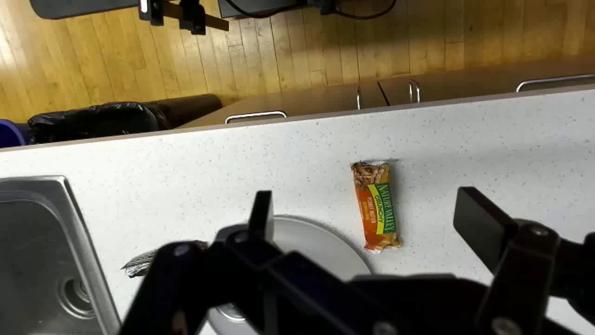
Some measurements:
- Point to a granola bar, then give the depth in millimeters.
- <378, 210>, 406 millimetres
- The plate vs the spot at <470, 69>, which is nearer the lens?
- The plate
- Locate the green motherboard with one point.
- This photo doesn't show any green motherboard.
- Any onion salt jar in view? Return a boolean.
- False
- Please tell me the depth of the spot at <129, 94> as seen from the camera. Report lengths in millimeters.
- 1387 millimetres
